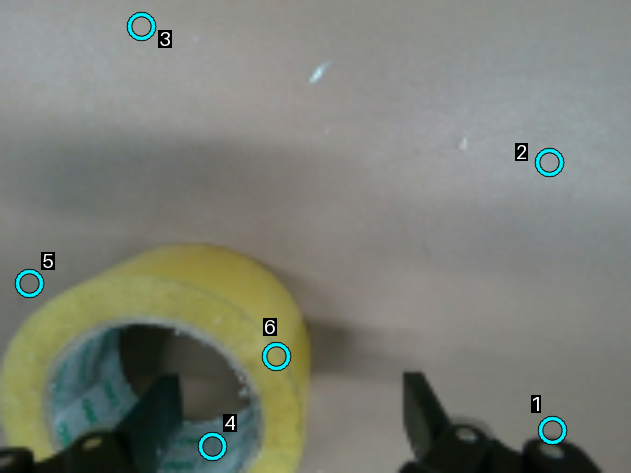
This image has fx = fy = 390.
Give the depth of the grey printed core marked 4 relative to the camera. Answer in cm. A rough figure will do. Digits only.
17
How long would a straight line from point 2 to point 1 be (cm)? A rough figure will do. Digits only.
13
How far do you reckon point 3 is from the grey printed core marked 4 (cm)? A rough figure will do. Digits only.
18
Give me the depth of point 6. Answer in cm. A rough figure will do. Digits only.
13
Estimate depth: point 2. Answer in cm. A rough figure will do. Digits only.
16
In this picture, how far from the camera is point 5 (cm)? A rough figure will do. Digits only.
18
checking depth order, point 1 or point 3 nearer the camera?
point 3
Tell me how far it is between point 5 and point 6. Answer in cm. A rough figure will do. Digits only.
13
